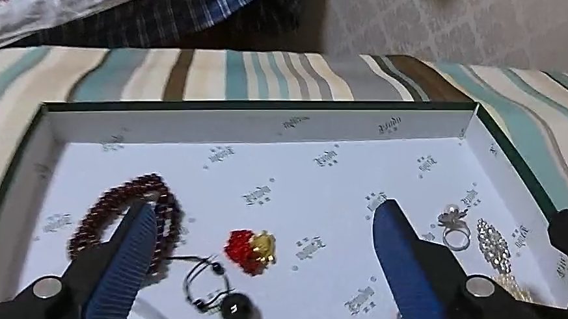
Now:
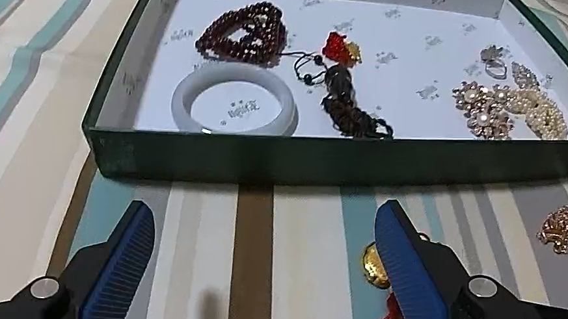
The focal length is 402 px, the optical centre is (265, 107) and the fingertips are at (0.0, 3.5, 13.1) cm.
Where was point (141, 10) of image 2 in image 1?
[6, 190]
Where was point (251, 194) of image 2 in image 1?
out of view
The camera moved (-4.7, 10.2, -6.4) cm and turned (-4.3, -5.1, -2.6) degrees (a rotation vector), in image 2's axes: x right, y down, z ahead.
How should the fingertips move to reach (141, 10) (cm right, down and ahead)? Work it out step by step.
In image 1: (6, 190)
Lens distortion: too large to triangulate
Estimated depth ~ 26.0 cm
Right of the camera ~ -8.5 cm
Down from the camera ~ -6.6 cm
Offset = (right, down, depth) - fingertips = (-8.5, -6.6, 26.0) - (0.0, 3.5, 13.1) = (-8.5, -10.1, 12.9) cm
Would closing now pinch that exact spot? no
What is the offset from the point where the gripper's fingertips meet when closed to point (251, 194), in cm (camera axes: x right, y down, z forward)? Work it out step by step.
In image 1: out of view, so can't triangulate
Estimated depth ~ 19.0 cm
Right of the camera = (x - centre x) * depth / focal length = (251 - 265) * 19.0 / 402 = -0.7 cm
Down from the camera = (y - centre y) * depth / focal length = (194 - 107) * 19.0 / 402 = 4.1 cm
Offset = (right, down, depth) - fingertips = (-0.7, 4.1, 19.0) - (0.0, 3.5, 13.1) = (-0.7, 0.6, 5.9) cm
Would closing now pinch that exact spot? no
